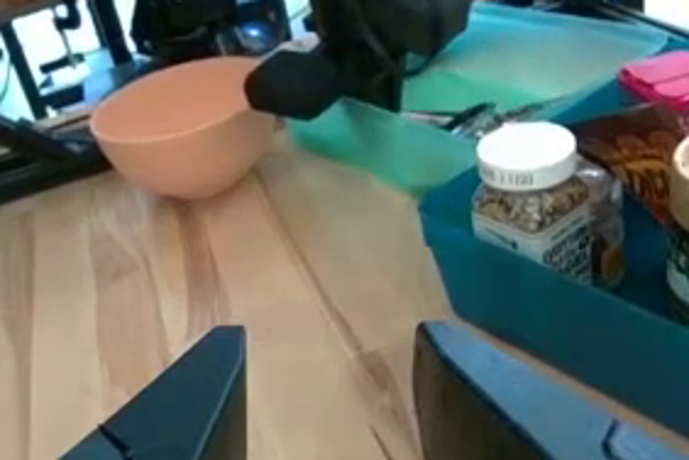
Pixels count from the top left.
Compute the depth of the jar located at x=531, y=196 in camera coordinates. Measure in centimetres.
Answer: 36.2
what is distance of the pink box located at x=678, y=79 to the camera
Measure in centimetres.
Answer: 44.3
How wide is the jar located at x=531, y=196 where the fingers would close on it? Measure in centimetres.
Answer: 5.2
